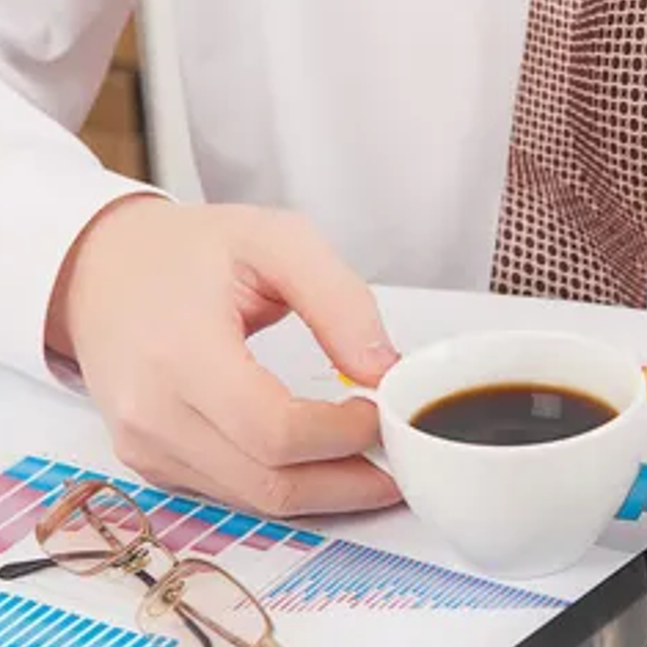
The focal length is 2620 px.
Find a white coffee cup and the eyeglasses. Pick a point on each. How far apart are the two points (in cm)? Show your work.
White coffee cup: pixel (524, 477), depth: about 82.6 cm
Eyeglasses: pixel (169, 598), depth: about 84.7 cm
Offset in the image plane: about 12.3 cm
Depth offset = 84.7 - 82.6 = 2.1 cm
Distance = sqrt(offset in the image plane^2 + depth offset^2) = sqrt(12.3^2 + 2.1^2) = 12.5 cm
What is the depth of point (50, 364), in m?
1.00
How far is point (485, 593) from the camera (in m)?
0.86
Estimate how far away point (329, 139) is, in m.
1.24
